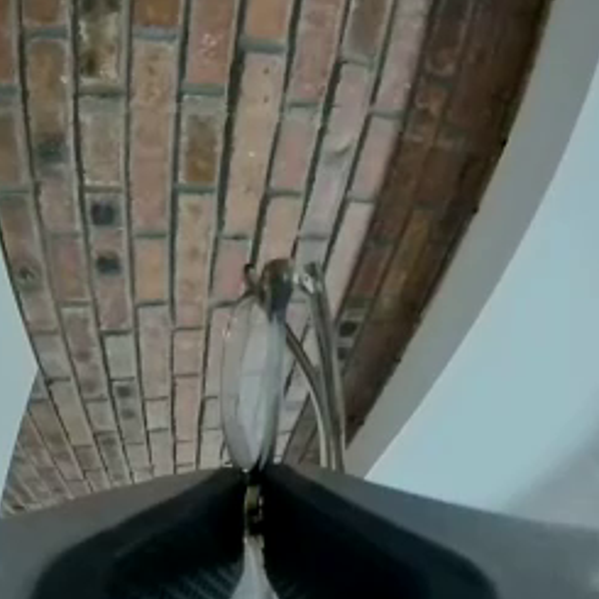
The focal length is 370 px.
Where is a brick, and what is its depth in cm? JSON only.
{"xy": [265, 69], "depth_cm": 38.0}
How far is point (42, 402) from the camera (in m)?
0.651
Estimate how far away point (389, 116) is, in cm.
44.0
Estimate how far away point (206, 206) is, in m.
0.471
